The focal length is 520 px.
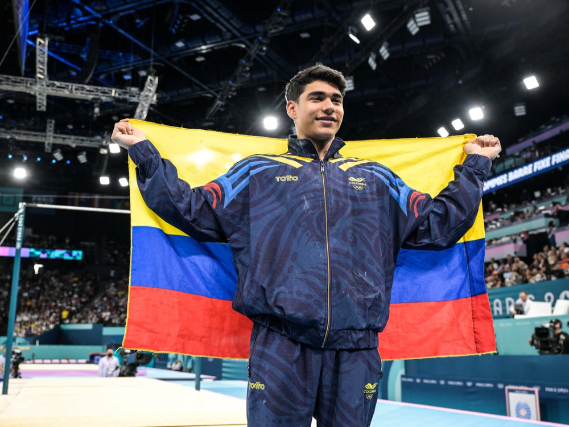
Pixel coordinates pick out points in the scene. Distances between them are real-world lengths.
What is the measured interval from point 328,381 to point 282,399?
182mm

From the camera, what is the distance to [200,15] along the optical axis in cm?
1312

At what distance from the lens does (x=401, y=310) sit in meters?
2.62

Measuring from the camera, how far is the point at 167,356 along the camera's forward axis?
19.7m

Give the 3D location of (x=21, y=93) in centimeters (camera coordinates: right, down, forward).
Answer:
(-830, -378, 1617)

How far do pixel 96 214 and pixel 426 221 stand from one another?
29.1 m

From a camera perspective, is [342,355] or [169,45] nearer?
[342,355]

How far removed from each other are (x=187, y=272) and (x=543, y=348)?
6533 millimetres

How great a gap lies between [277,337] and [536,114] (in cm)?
1893

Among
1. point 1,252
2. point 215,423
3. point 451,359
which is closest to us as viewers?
point 215,423

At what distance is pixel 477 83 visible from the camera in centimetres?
1259

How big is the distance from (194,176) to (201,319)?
28.3 inches

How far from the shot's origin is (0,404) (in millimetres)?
5193

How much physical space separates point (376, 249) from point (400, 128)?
14.2 meters

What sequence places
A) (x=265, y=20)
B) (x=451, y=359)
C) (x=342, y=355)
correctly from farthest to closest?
(x=265, y=20), (x=451, y=359), (x=342, y=355)

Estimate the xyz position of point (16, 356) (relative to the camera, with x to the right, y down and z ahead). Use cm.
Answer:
(-601, 321, 1152)

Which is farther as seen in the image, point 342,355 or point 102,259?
point 102,259

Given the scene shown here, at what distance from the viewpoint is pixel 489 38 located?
1203 cm

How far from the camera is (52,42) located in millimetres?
13995

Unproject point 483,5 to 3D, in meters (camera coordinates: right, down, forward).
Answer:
(4.36, -4.55, 11.36)

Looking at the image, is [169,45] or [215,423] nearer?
[215,423]

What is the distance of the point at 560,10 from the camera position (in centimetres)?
991

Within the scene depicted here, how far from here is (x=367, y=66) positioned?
584 inches
